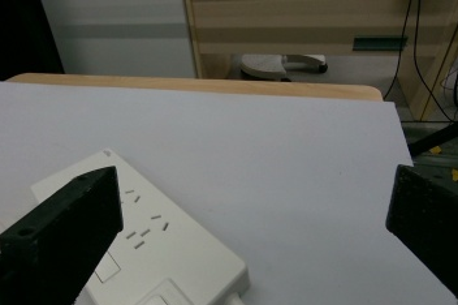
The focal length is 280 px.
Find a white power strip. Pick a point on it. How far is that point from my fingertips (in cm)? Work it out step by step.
Where the fingertips would meet: at (250, 172), depth ≈ 11.2 cm
White power strip: at (168, 270), depth ≈ 18.9 cm
Forward = object depth - fingertip depth = 18.9 - 11.2 = 7.7 cm
Right of the fingertips ≈ -4.9 cm
Down from the fingertips ≈ 7.0 cm
Distance = √(forward² + right² + down²) = √(7.7² + (-4.9)² + 7.0²) = 11.5 cm
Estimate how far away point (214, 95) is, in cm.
44.9
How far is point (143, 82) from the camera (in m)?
0.553
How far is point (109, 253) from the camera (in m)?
0.203
